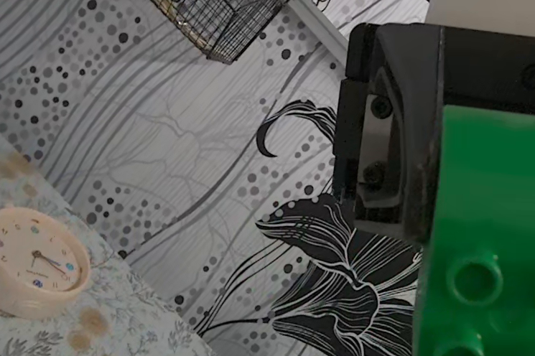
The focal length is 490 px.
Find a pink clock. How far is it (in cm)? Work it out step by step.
Position in the image: (27, 263)
Edge pixels: (0, 310), (53, 218)
Size in pixels = sqrt((53 - 0)**2 + (310 - 218)**2) = 106 px
True size ~ 13.0 cm
Depth = focal length * true size / size in pixels = 490 * 13.0 / 106 = 60.1 cm
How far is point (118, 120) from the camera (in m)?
0.809
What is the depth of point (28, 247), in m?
0.576
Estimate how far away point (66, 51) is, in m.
0.793
